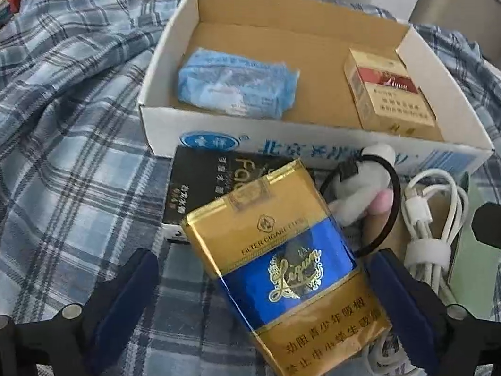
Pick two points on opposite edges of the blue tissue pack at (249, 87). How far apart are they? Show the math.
Actual span ≈ 8.1 cm
Edges: (177, 74), (295, 96)
Span in the image = √((295 − 177)² + (96 − 74)²) = 120 px
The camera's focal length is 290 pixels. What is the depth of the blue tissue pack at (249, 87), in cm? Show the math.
Depth = focal length × actual span ÷ span in the image = 290 × 8.1 ÷ 120 = 19.6 cm
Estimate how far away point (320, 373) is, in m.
0.09
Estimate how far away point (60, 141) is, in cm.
16.3
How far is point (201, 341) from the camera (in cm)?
11.4
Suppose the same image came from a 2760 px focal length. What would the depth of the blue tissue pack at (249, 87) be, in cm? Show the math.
Depth = focal length × actual span ÷ span in the image = 2760 × 8.1 ÷ 120 = 186.3 cm
